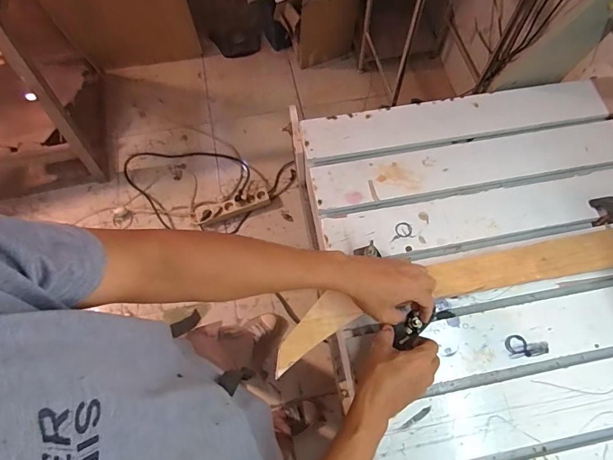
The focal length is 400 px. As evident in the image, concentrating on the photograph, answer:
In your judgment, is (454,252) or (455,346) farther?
(454,252)

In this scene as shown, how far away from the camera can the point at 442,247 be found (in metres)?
0.655

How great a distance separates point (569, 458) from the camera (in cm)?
52.0

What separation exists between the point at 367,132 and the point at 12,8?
1.314 metres

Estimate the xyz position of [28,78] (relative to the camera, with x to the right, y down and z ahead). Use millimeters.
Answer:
(-853, -468, 1281)

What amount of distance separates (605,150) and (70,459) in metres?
0.887

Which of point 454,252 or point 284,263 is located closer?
point 284,263

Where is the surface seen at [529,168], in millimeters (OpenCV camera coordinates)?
(409, -112, 702)

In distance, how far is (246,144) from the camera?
166.6 centimetres

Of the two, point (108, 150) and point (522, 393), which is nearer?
point (522, 393)

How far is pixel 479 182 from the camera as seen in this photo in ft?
2.281

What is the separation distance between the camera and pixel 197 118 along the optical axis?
5.660 ft

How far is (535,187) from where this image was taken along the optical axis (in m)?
0.687

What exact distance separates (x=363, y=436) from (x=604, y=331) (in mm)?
440

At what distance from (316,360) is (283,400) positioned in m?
0.164

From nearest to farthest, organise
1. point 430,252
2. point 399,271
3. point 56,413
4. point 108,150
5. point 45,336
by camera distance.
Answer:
1. point 56,413
2. point 45,336
3. point 399,271
4. point 430,252
5. point 108,150

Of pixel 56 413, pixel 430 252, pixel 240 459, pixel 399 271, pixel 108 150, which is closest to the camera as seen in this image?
pixel 56 413

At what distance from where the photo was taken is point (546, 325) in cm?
59.2

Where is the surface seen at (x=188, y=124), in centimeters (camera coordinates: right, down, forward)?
(-49.4, -44.6, 171.8)

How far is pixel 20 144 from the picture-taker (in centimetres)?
150.2

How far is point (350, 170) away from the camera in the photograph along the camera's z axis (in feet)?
2.330

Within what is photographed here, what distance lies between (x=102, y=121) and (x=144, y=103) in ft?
0.600

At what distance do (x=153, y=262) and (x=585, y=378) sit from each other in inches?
24.25
